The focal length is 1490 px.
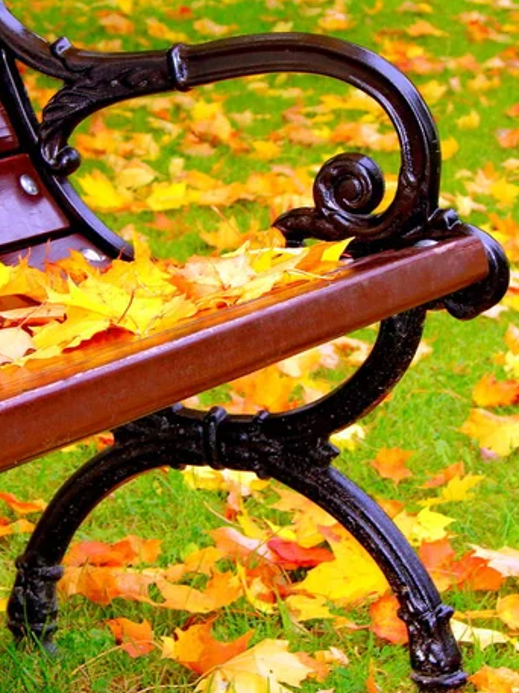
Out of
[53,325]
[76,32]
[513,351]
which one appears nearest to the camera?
[53,325]

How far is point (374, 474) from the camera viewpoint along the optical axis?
2.68m

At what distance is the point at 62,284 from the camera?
5.97ft

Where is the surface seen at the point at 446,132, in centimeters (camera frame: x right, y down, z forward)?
(65, -74, 515)

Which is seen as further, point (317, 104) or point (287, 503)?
point (317, 104)

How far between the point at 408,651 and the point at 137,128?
11.5ft

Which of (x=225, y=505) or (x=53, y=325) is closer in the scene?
(x=53, y=325)

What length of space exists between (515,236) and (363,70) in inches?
80.8

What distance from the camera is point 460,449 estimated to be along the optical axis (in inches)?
109

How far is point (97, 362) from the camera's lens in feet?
4.52

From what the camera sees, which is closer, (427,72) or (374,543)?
(374,543)

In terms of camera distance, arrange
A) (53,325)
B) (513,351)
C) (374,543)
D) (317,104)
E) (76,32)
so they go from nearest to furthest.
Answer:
(53,325) → (374,543) → (513,351) → (317,104) → (76,32)

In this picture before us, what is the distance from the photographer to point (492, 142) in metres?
4.99

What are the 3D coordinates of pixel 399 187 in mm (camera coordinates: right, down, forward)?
(175, -197, 1852)

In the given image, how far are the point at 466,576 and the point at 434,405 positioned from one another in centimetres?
72

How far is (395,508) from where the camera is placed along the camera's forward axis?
2.50m

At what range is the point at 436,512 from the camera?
8.08 ft

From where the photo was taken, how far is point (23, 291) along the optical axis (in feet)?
5.95

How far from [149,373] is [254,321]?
149 mm

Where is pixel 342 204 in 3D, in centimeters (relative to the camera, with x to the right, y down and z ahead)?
(11, -18, 193)

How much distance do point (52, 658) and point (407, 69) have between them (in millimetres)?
4230

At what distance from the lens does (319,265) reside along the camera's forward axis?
1788 mm

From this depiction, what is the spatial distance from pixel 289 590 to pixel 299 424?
16.1 inches
